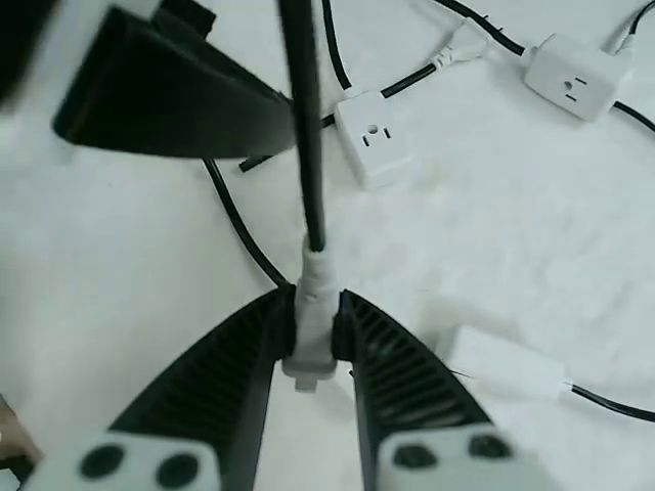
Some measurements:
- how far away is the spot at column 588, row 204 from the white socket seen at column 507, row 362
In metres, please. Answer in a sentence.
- As the crow flies, the white socket seen at column 507, row 362 to the spot at column 588, row 204 is 0.101 metres.
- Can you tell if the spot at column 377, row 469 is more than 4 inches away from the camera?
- No
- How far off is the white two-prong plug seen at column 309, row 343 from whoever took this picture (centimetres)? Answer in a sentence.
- The distance from the camera to the white two-prong plug seen at column 309, row 343 is 12.6 centimetres.
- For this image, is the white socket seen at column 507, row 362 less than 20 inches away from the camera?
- Yes
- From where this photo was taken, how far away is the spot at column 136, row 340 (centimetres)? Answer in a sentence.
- The camera sees the spot at column 136, row 340 at a depth of 22.8 centimetres.
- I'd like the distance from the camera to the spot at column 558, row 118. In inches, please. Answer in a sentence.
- From the lens, the spot at column 558, row 118 is about 10.7 inches away.
